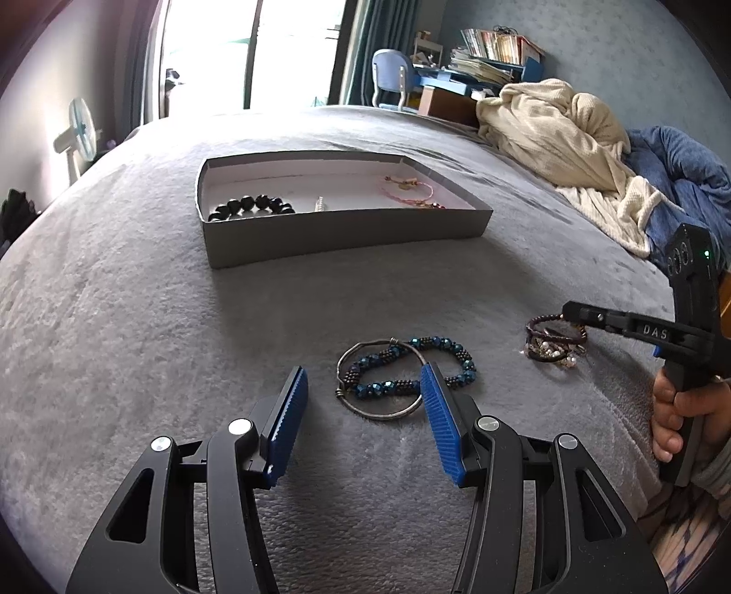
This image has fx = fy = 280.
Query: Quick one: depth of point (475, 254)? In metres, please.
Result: About 0.268 m
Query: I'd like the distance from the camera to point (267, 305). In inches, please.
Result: About 6.4 in
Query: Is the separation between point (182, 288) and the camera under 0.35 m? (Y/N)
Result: Y
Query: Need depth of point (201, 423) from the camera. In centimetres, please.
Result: About 9.9 cm
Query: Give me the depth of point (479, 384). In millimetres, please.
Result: About 144 mm
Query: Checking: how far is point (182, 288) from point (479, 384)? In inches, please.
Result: About 7.6 in
